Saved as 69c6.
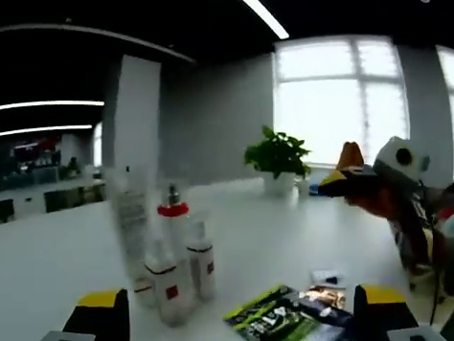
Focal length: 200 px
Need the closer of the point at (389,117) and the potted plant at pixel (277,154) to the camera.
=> potted plant at pixel (277,154)
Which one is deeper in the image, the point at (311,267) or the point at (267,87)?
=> point at (267,87)
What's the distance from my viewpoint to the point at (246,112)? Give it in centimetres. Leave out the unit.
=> 278
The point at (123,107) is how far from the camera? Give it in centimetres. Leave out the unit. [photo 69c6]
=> 252
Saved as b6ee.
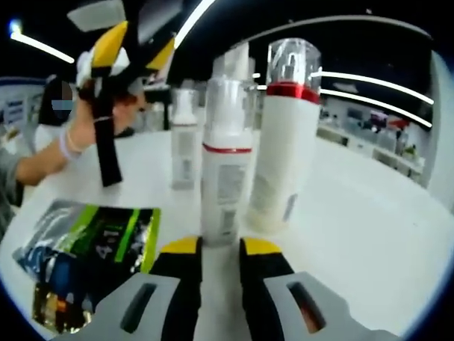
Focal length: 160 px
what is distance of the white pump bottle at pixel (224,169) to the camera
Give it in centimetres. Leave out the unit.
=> 9
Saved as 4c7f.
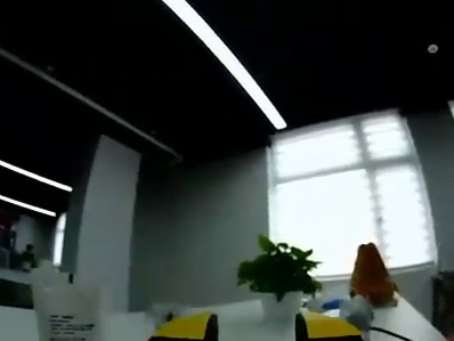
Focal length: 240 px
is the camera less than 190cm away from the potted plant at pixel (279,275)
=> Yep
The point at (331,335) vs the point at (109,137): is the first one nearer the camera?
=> Yep
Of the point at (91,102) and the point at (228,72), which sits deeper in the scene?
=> point at (91,102)
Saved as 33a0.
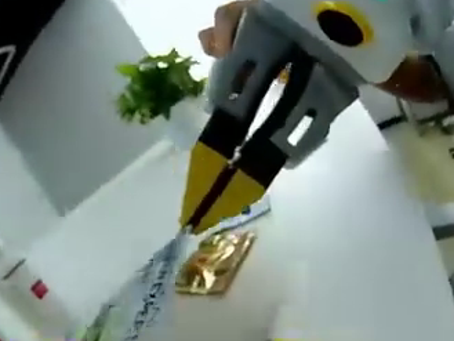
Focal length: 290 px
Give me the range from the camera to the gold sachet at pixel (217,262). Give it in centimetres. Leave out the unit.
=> 21
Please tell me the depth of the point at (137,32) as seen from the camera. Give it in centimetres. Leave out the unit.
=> 235
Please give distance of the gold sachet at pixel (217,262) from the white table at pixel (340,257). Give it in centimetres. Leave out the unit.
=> 9
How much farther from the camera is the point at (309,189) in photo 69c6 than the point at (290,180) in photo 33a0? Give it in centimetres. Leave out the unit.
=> 78
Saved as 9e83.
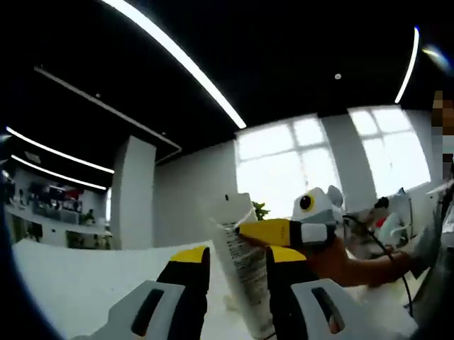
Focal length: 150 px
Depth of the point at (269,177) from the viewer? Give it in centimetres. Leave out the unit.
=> 252
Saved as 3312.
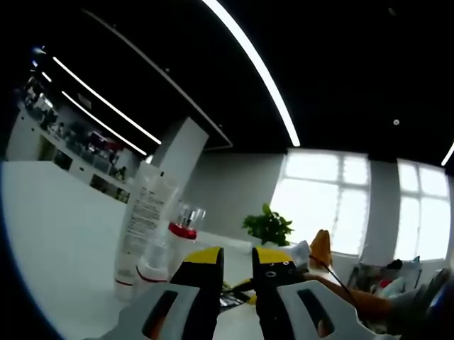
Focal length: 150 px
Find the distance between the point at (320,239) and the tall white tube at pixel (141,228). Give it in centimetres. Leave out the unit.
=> 134
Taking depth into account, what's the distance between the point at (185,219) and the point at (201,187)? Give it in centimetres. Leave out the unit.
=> 351
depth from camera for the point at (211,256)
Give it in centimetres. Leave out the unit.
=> 9
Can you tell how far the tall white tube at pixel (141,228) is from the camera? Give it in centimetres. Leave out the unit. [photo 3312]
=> 14
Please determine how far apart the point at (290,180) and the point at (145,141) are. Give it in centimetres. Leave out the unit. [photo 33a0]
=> 261
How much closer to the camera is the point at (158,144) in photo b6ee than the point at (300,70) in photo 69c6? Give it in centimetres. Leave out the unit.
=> 200
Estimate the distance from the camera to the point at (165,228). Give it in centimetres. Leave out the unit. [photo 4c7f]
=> 331
